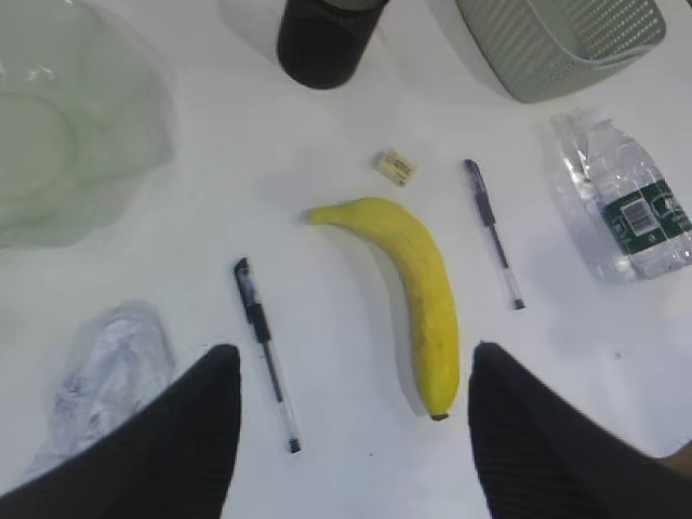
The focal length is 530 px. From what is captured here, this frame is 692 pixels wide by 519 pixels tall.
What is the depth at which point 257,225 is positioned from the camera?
1.478ft

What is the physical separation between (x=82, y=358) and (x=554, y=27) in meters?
0.59

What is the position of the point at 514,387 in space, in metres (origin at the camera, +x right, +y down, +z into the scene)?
(0.030, 0.026, 0.096)

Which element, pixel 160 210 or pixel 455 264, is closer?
pixel 160 210

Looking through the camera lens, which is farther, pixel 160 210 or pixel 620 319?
pixel 620 319

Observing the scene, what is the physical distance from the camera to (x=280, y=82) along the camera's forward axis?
504 millimetres

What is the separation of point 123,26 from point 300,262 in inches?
10.50

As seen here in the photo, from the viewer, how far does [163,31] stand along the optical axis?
491mm

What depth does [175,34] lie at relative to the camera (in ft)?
1.62

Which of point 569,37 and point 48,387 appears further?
point 569,37

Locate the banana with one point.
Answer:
(416,281)

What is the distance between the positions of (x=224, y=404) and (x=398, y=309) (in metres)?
0.36

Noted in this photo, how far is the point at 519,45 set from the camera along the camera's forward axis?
1.647 ft

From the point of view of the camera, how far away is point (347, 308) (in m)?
0.45

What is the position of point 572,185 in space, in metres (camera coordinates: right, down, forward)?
(0.233, -0.058, 0.552)

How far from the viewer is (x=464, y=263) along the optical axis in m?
0.49

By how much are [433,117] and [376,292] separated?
19.6cm

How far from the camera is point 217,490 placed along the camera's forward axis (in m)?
0.10
